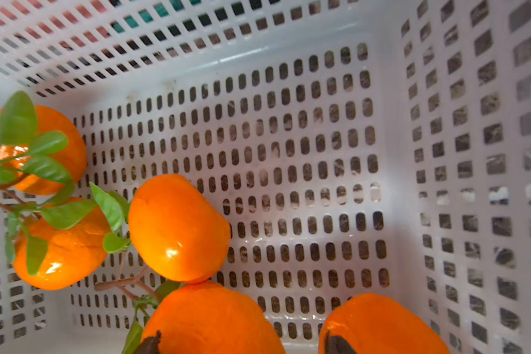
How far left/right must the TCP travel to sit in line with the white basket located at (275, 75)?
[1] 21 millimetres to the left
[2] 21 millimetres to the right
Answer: 2
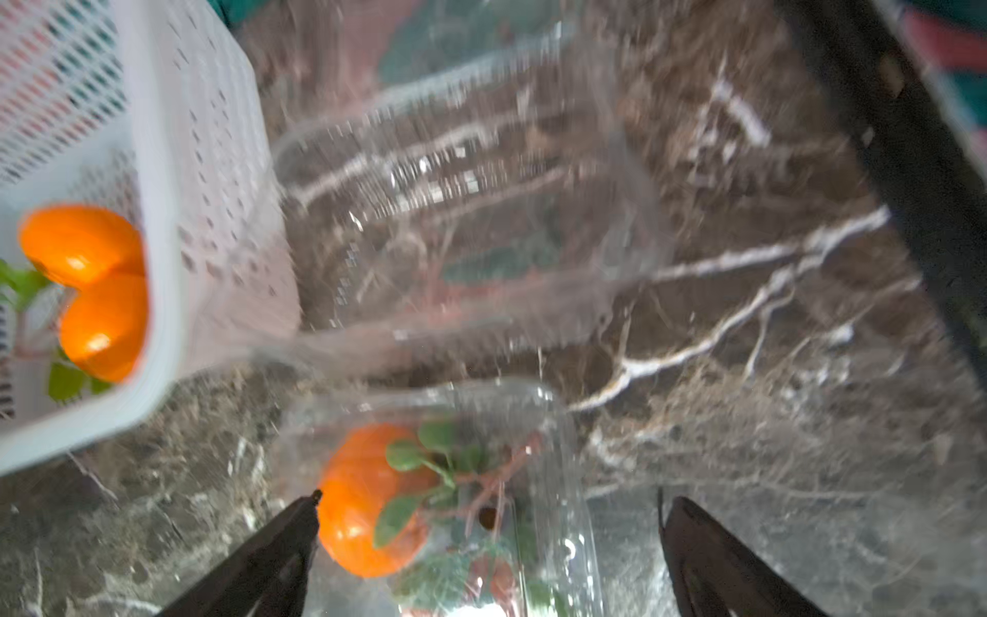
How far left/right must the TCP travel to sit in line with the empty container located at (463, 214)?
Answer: 17 millimetres to the left
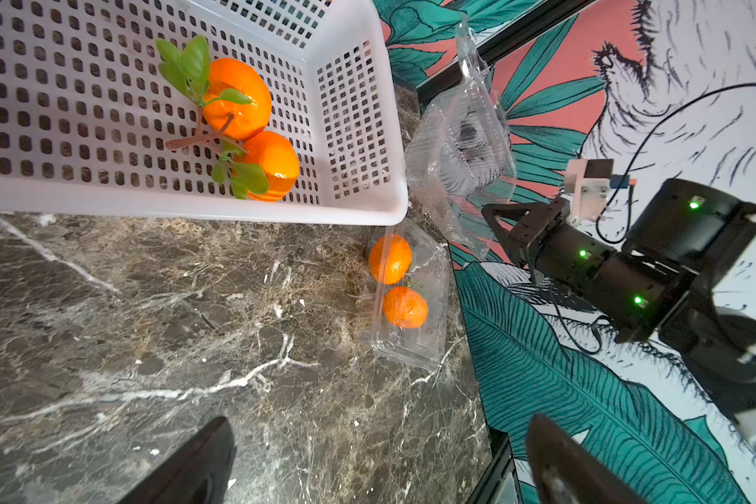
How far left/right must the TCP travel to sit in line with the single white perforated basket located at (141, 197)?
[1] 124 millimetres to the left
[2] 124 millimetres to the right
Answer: 1
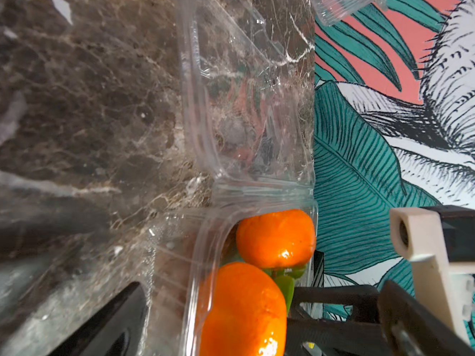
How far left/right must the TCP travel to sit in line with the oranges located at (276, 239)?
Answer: 12 millimetres to the right
